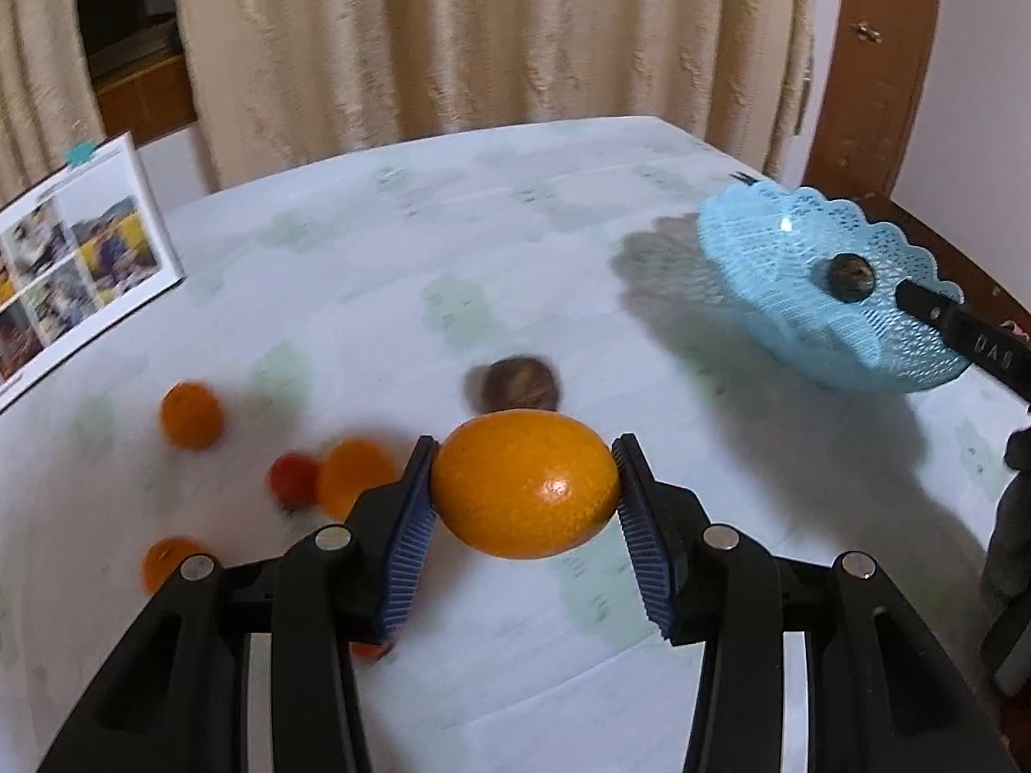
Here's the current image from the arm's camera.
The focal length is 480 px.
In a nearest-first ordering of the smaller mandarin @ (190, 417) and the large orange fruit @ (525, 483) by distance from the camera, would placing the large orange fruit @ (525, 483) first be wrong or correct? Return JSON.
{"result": "correct"}
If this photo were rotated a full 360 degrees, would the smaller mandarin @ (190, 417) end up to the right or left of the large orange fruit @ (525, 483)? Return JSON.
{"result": "left"}
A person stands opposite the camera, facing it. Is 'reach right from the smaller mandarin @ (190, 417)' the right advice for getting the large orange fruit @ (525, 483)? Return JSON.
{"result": "no"}
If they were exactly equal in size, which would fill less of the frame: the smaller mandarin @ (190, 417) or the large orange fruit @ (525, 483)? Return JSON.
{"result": "the smaller mandarin"}
